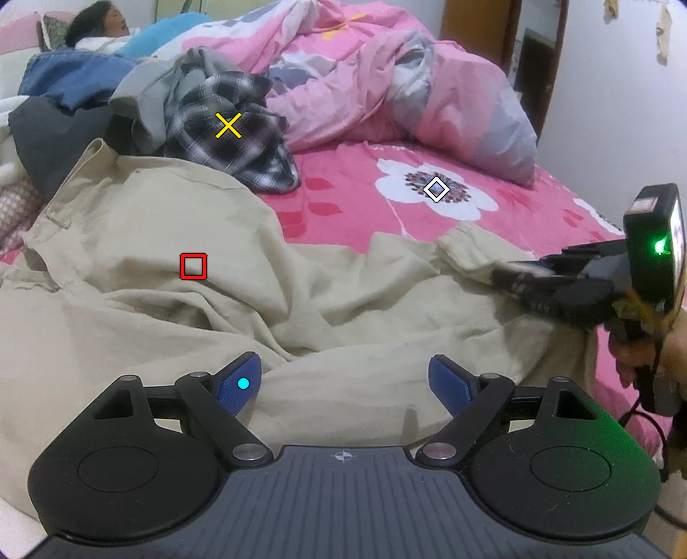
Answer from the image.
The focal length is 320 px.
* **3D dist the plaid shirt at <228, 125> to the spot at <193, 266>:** 27cm.
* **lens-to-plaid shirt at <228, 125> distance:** 40cm.
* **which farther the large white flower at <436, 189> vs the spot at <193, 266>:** The large white flower at <436, 189>.
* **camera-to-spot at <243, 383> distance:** 12cm.
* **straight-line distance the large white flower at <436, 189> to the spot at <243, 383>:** 54cm.
